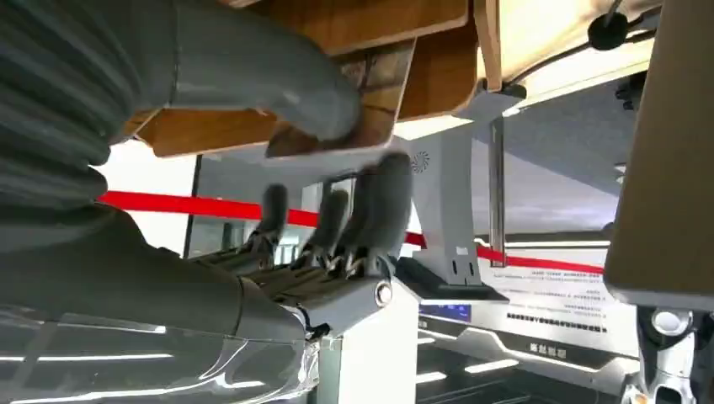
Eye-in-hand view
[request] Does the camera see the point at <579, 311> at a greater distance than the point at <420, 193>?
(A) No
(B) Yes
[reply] B
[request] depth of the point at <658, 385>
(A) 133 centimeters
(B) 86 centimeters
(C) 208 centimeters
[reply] A
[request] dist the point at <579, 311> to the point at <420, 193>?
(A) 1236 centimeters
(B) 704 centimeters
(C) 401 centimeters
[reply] B
